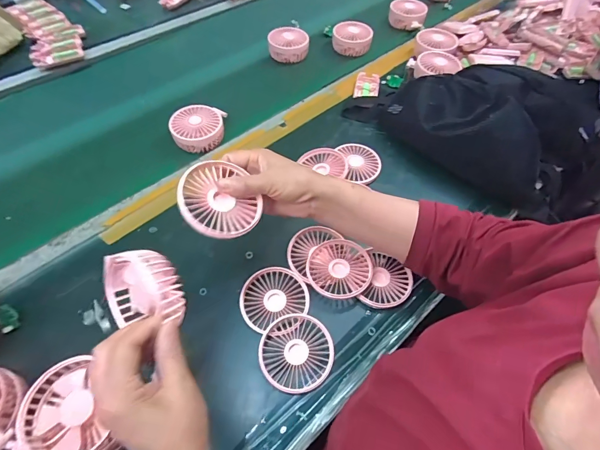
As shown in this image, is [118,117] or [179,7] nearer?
[118,117]

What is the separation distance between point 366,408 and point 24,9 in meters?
1.09

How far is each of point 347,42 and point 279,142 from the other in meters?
0.31

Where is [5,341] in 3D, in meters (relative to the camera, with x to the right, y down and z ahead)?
(-0.351, 0.139, 0.430)

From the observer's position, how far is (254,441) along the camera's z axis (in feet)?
1.26

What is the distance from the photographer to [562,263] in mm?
265

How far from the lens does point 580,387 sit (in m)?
0.17

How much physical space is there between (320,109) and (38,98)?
0.54 m

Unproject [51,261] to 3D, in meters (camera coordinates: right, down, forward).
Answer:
(-0.340, 0.049, 0.490)

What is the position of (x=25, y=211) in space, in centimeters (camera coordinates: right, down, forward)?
(-41.8, -2.0, 54.8)

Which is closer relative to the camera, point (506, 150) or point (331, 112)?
point (506, 150)

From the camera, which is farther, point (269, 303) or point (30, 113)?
point (30, 113)

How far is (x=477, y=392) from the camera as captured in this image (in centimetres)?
22.2

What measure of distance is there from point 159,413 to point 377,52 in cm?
86.2

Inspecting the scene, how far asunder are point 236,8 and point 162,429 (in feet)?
3.13

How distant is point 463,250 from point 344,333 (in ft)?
0.58

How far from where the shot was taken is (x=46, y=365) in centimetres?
42.0

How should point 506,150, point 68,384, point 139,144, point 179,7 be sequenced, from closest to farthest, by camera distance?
point 68,384 → point 506,150 → point 139,144 → point 179,7

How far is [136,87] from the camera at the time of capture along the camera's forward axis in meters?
0.71

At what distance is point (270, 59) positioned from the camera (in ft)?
2.50

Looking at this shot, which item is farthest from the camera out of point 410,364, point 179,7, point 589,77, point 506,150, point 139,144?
point 179,7

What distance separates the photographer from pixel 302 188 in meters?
0.38

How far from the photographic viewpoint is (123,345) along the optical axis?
0.912 ft
